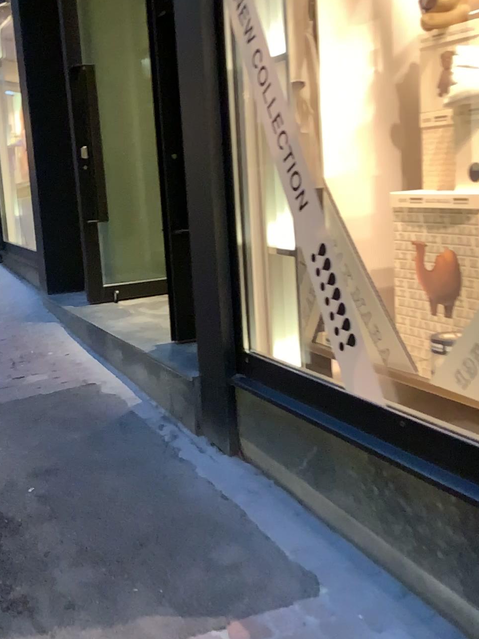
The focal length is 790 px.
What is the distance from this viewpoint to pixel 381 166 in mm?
3250

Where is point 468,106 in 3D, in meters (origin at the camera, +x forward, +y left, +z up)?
(2.65, -0.76, 0.71)

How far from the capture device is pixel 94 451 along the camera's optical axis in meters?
3.18

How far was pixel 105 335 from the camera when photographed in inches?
171

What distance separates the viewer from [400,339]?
9.89 feet

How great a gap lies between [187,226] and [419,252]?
89cm

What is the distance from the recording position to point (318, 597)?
7.09ft

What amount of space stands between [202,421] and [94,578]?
3.36ft

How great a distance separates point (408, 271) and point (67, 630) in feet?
5.83

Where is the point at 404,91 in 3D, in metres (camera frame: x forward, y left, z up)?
(3.15, -0.66, 0.91)

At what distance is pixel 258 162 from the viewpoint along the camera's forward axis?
2.81 m

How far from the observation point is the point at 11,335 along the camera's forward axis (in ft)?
16.0

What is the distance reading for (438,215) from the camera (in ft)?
9.41

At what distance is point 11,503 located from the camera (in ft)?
9.01

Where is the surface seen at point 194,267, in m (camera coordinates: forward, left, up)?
(3.05, 0.17, 0.20)

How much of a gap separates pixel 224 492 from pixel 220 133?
1.28m

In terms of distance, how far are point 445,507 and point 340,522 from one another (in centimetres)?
52
